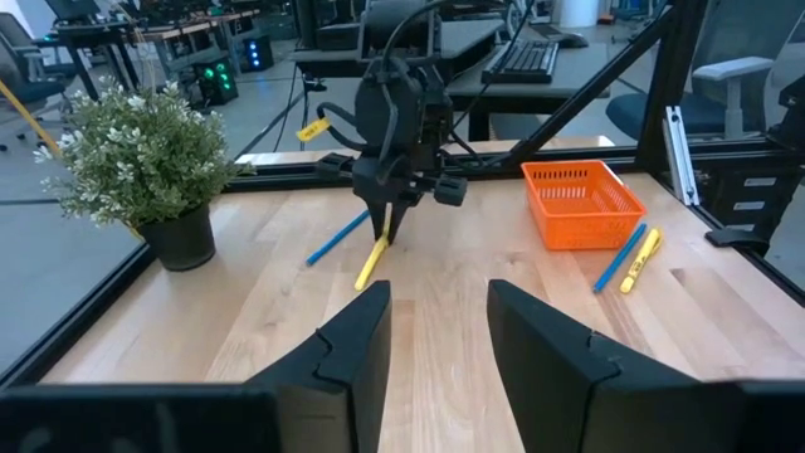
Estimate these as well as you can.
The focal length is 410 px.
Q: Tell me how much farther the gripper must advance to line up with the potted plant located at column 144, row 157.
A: 29.8 cm
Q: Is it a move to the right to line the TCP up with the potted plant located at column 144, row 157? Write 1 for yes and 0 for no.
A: 0
